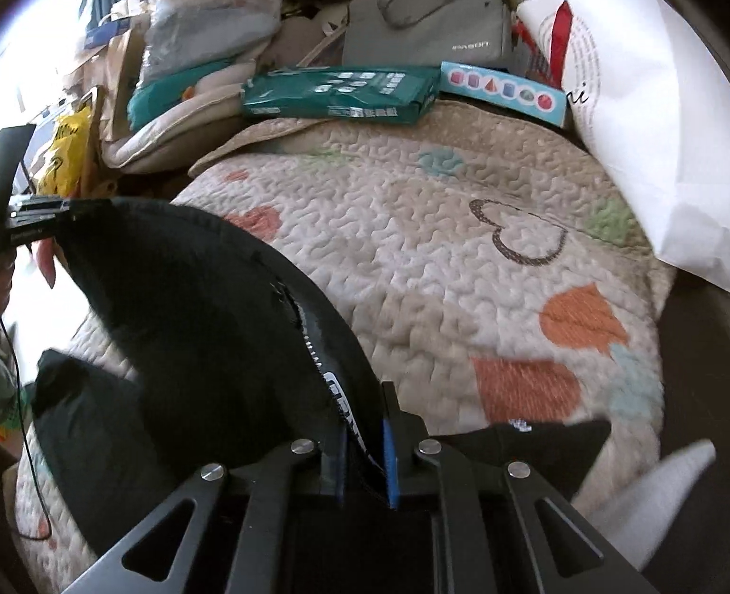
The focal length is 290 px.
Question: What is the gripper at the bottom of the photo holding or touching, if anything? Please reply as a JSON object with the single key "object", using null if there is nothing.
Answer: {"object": "black fabric item with a zip"}

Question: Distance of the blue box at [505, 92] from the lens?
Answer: 32 cm

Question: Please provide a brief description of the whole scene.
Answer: A black fabric item with a zip is partly raised above a pale quilted cover decorated with coloured hearts, with gripper fingers at the bottom and another device at the left edge. Behind it are a teal packet, a light blue box with coloured shapes, a grey case and assorted other belongings. A large white bag stands at the upper right.

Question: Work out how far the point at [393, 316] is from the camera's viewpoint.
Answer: 22 cm

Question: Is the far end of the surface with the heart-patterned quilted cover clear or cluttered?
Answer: The far end is cluttered with various items.

